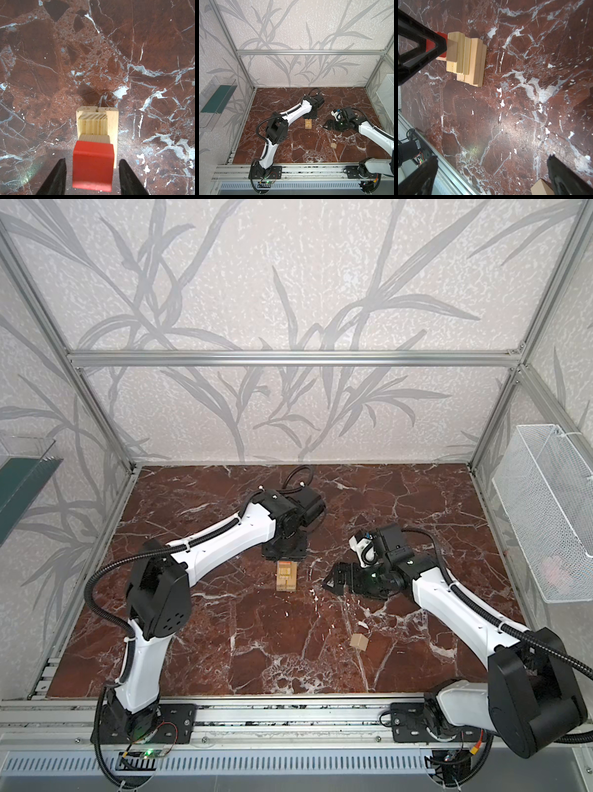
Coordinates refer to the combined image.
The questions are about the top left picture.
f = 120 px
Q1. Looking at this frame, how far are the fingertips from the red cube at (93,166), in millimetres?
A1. 8 millimetres

